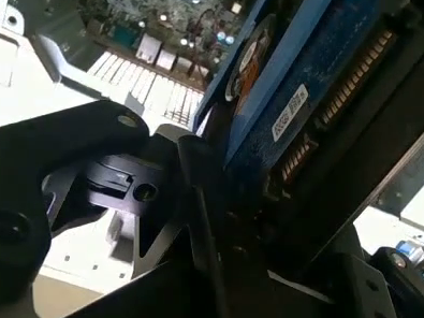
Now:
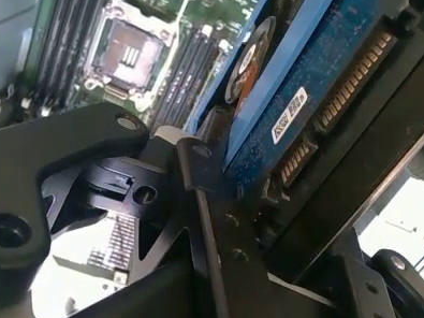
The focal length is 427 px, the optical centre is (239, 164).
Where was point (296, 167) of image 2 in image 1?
moved
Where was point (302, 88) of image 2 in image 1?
moved
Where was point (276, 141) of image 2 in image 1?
moved
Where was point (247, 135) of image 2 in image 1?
moved
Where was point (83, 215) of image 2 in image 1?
on the gripper
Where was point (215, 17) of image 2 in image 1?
out of view
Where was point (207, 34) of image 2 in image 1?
out of view
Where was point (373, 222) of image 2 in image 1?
out of view
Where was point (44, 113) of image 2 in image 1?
out of view
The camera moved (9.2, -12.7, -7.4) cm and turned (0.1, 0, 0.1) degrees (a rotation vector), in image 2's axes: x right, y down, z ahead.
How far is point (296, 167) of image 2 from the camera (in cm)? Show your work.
Match in image 1: it moved, so can't triangulate
Depth by eye ≈ 10.1 cm
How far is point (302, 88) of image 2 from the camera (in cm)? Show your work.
Match in image 1: it moved, so can't triangulate
Depth by eye ≈ 10.6 cm
